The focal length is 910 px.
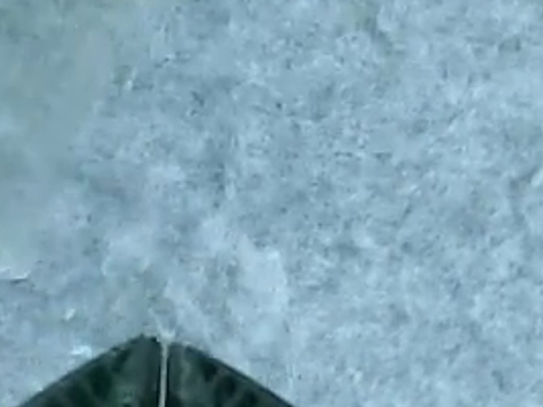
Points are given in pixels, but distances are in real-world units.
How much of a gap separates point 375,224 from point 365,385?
1.59 inches

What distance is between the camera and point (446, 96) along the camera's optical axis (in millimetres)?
227

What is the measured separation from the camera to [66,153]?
0.218 meters

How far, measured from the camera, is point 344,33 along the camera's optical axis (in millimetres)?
224

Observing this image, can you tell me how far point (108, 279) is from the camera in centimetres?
22.1

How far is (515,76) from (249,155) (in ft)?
0.225

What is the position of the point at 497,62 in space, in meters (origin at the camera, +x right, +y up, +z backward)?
(0.055, 0.035, -0.228)

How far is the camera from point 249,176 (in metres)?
0.223

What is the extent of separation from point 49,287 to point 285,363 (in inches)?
2.39

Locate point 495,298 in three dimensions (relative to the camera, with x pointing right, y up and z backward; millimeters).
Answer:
(56, -24, -233)

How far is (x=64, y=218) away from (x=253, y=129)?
0.166ft

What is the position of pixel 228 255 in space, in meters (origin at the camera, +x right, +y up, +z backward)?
(-0.010, -0.013, -0.224)

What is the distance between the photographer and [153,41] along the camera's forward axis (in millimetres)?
218

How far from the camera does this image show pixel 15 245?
0.218 m

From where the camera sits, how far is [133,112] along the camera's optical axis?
0.219m

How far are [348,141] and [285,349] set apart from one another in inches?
2.11

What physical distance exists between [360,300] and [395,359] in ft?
0.057

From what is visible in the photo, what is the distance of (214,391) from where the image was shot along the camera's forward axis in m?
0.113
